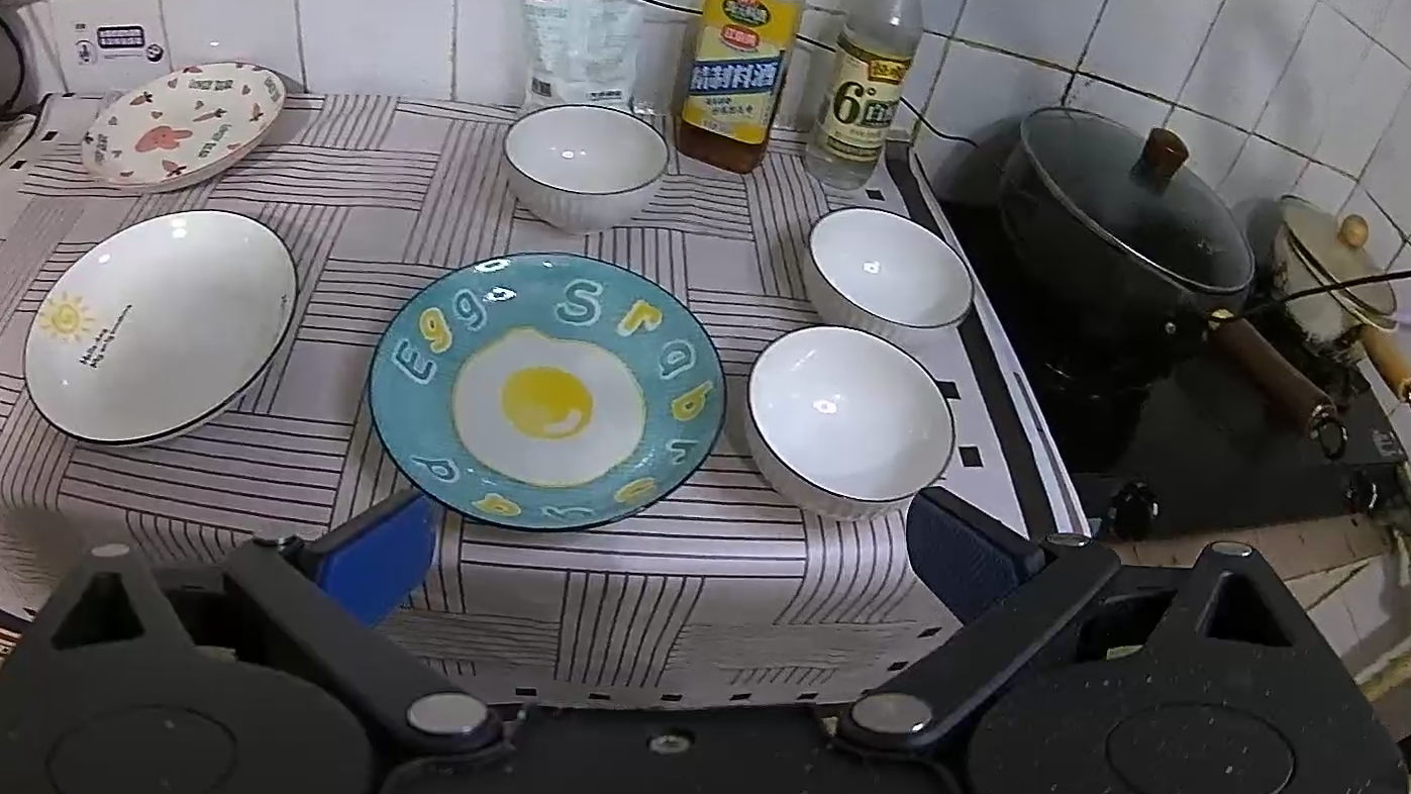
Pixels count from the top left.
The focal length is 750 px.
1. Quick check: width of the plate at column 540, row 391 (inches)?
7.8 in, roughly.
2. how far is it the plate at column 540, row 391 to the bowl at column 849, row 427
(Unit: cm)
About 18.4 cm apart.
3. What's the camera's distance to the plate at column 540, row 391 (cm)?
Maybe 42.7 cm.
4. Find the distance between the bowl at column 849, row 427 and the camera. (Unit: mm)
Depth: 437 mm.
